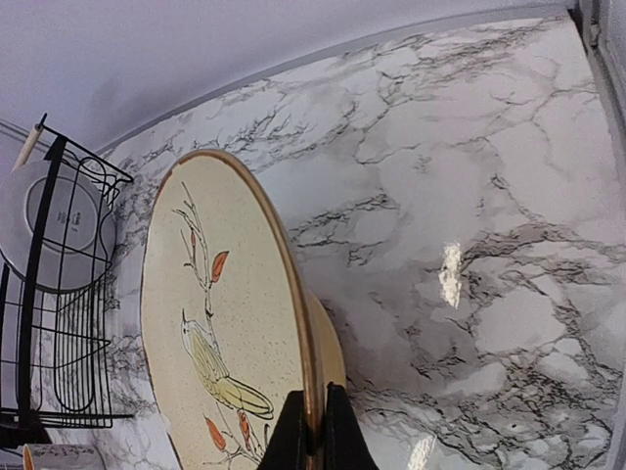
Input: What's the range from the camera to the bird plate near (225, 323)?
Output: Roughly 146 mm.
Input: How far does the camera sit from pixel (544, 406)?
Output: Roughly 148 mm.
Input: Say whether pixel (139, 405) is located less than 200 mm from the camera that shot this.
Output: No.
